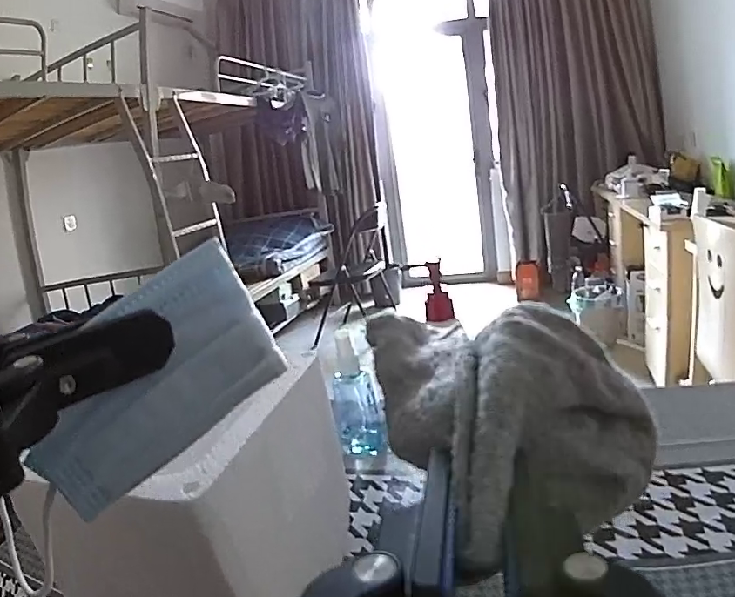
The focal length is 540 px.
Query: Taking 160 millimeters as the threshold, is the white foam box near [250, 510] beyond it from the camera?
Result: Yes.
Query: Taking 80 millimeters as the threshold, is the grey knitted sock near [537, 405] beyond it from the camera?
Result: Yes.
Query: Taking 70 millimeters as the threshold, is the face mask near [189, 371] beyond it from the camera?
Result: Yes.
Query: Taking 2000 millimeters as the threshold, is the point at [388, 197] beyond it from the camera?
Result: Yes.
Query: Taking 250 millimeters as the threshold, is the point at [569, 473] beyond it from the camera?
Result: No.
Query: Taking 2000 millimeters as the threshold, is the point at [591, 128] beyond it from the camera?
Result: Yes.
